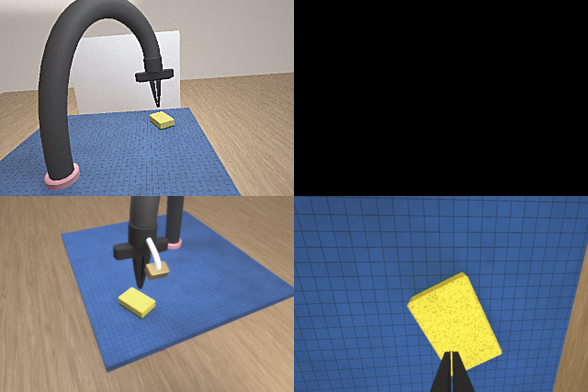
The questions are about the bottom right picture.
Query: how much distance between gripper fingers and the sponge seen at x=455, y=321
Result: Approximately 4.9 centimeters
